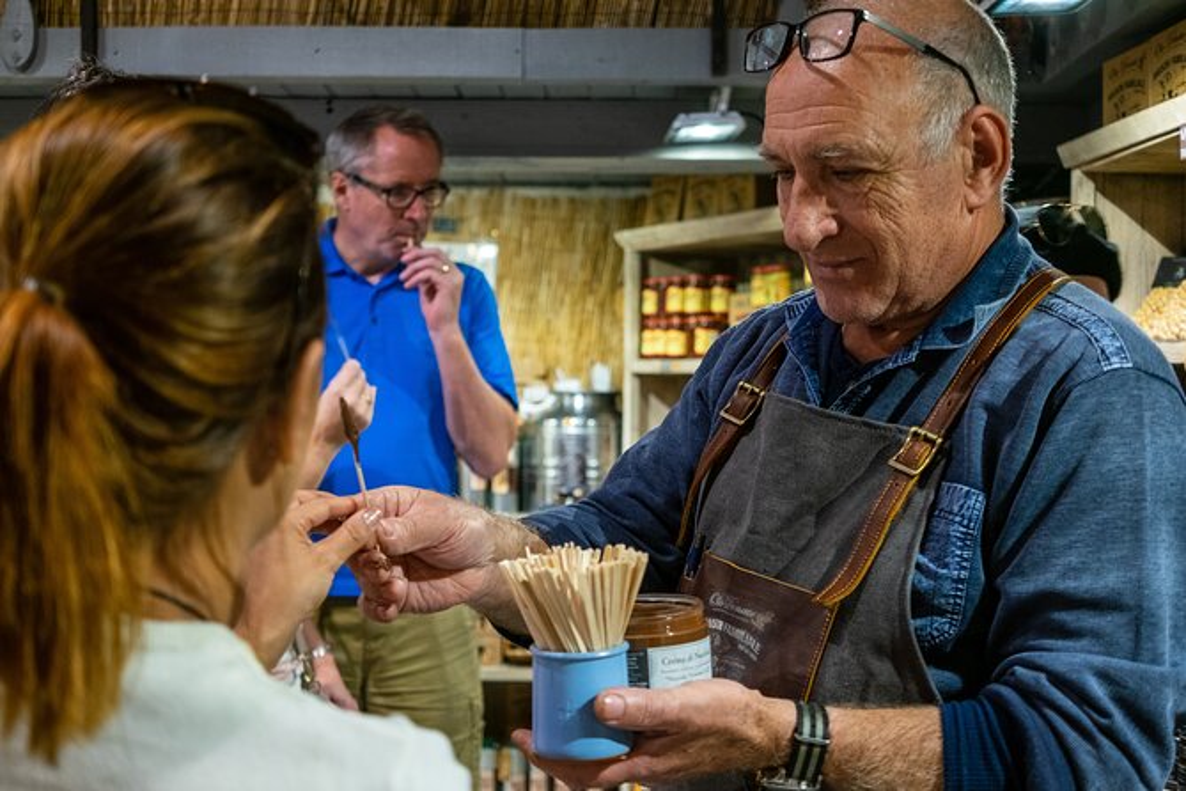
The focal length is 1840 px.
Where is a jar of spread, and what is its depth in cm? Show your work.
Position in the image: (667, 641)
Edge pixels: (663, 687), (671, 595)
Apparent size = sqrt((671 - 663)^2 + (687 - 595)^2) = 92 px
Real size: about 6.9 cm
Depth = focal length * real size / apparent size = 1840 * 6.9 / 92 = 138.0 cm
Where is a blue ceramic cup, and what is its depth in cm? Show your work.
Position in the image: (575, 703)
Edge pixels: (575, 653), (575, 759)
Apparent size = 759 - 653 = 106 px
Real size: about 7.7 cm
Depth = focal length * real size / apparent size = 1840 * 7.7 / 106 = 133.7 cm
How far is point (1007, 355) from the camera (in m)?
1.460
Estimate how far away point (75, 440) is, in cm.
100.3
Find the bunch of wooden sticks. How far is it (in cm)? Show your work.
Position in the image: (577, 595)
Edge pixels: (514, 600), (637, 589)
Apparent size = sqrt((637 - 514)^2 + (600 - 589)^2) = 123 px
Real size: about 8.9 cm
Depth = focal length * real size / apparent size = 1840 * 8.9 / 123 = 133.1 cm
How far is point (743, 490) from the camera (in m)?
1.611
